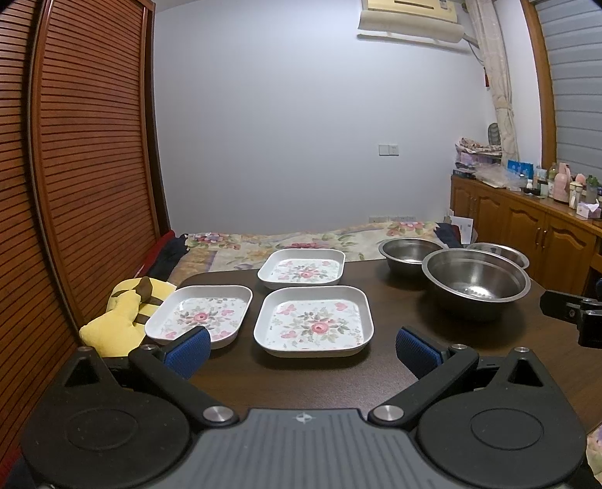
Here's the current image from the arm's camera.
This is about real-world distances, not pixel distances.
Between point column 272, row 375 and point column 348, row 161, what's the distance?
about 211.2 centimetres

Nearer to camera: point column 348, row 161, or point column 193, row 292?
point column 193, row 292

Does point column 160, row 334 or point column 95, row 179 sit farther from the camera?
point column 95, row 179

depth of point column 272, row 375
about 29.7 centimetres

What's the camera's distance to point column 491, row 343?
about 29.8 centimetres

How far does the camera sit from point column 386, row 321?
about 37.7 centimetres

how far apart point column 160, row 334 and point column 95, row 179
about 78.1 centimetres

